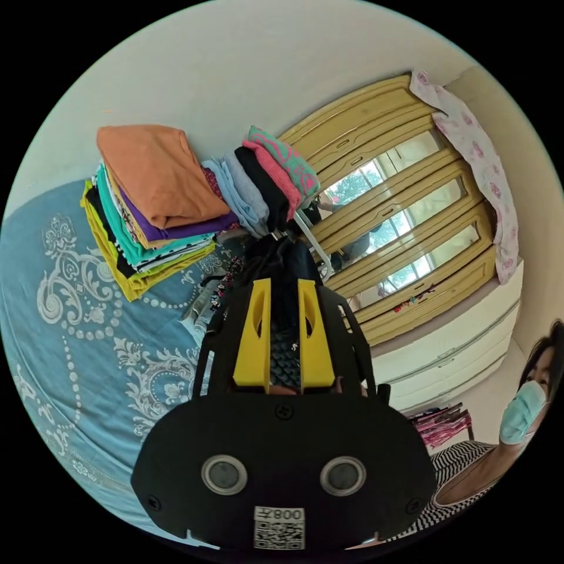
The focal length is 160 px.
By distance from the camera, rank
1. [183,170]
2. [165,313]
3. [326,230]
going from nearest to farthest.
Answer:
[183,170] → [165,313] → [326,230]

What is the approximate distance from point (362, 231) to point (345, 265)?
1.475 feet

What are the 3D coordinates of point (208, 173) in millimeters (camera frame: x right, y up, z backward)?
(-382, 552, -640)

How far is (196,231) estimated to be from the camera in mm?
438

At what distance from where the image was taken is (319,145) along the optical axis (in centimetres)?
101.7

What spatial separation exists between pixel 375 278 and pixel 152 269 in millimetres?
1690

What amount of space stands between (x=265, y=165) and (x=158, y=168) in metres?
0.561

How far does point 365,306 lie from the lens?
1680mm

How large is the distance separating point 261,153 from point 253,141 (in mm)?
101

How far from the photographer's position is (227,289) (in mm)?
430

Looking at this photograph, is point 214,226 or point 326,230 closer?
point 214,226

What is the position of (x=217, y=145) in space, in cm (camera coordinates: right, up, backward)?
(-36.7, 74.7, -63.3)

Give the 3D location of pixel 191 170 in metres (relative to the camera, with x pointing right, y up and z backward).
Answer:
(-0.301, 0.368, -0.391)

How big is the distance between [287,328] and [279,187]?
0.671m

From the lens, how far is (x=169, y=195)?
287mm

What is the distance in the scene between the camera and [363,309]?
5.510 ft

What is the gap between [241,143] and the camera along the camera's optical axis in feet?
2.318

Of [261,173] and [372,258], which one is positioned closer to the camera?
[261,173]

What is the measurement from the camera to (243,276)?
441mm

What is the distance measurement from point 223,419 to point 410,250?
177.1 centimetres

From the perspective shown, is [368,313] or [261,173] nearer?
[261,173]

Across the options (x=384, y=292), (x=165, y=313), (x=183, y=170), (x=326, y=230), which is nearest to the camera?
(x=183, y=170)

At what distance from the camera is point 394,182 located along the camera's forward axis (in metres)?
0.920
